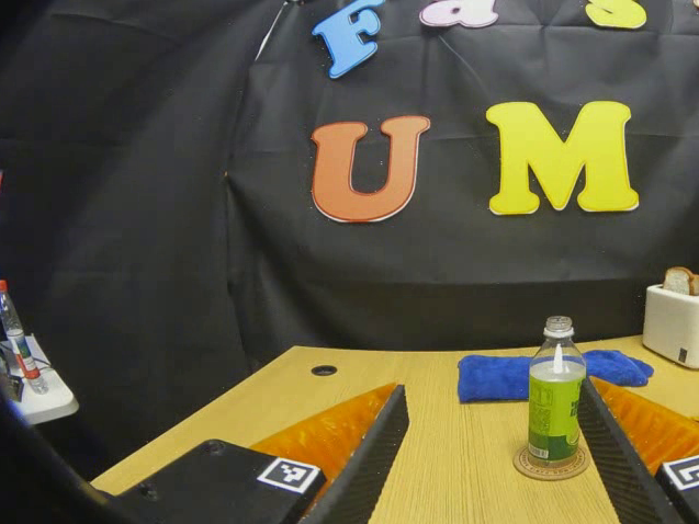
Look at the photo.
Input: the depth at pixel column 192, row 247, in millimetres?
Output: Approx. 767 mm
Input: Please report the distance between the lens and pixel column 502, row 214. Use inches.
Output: Approx. 24.5 in
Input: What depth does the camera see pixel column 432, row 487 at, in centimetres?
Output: Approx. 27.9 cm
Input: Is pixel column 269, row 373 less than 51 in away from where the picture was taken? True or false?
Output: True
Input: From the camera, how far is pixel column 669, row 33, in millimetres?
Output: Approx. 411 mm
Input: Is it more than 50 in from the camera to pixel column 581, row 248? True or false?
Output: False
